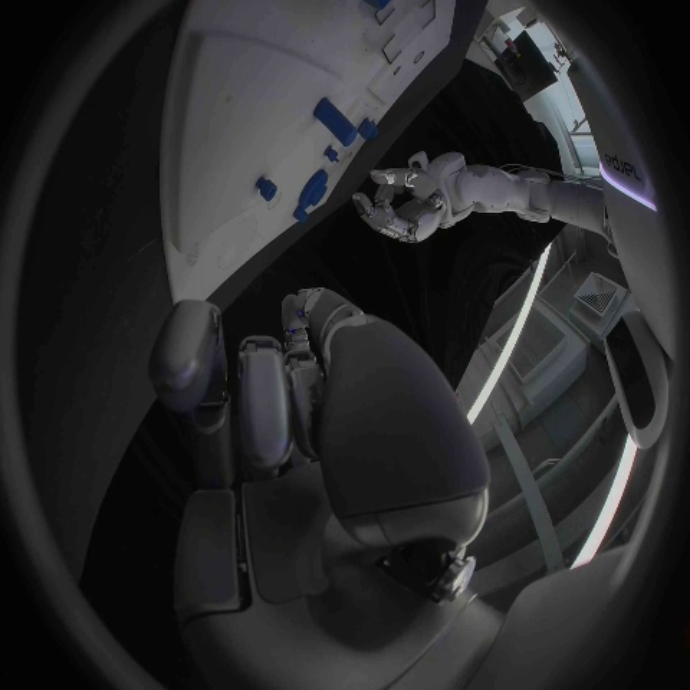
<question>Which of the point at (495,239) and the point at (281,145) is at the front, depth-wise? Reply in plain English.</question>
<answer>Of the point at (495,239) and the point at (281,145), nearest the camera position is the point at (281,145).</answer>
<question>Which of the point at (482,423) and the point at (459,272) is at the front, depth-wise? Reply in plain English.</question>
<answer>Of the point at (482,423) and the point at (459,272), nearest the camera position is the point at (459,272).</answer>
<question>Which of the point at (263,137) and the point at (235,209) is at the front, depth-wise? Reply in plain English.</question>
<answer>Of the point at (263,137) and the point at (235,209), nearest the camera position is the point at (263,137).</answer>
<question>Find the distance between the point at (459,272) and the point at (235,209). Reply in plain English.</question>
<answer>distance from the point at (459,272) to the point at (235,209) is roughly 45.3 inches</answer>
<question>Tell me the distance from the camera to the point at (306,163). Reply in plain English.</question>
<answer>Relative to the camera, the point at (306,163) sits at a depth of 7.3 inches.</answer>
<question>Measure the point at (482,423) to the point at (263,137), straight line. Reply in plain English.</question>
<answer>The vector from the point at (482,423) to the point at (263,137) has a length of 110.5 inches.</answer>
